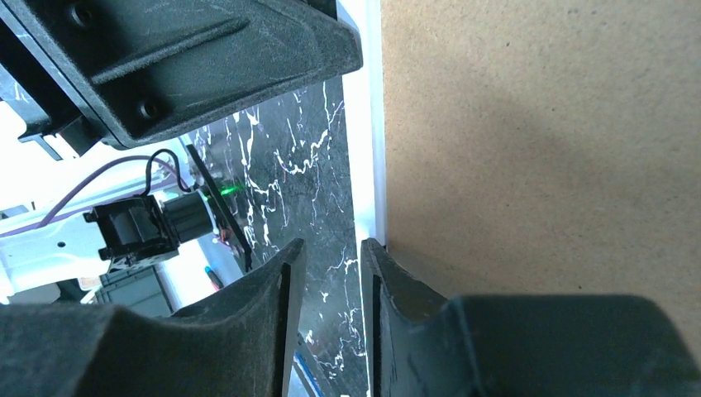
The spot at (550, 35) to the spot at (412, 358), how far (m)? Reply in plain English.
The distance is about 0.067 m.

Is the spot at (35, 283) or is the spot at (550, 35) the farther one from the camera? Reply in plain English.
The spot at (35, 283), I'd say.

How far does the spot at (460, 136) lie from the point of view of this shot (m)? Reply in plain English.
0.099 m or so.

In this picture, how far from the camera is the spot at (615, 23) (m)? Reply in plain English.
The camera is 0.063 m from the spot at (615, 23).

is the camera less than 0.06 m away from the spot at (21, 58)
(Y/N)
N.

Distance of the spot at (463, 94) from the lens (m)? Reply in plain English.
Maybe 0.094 m.

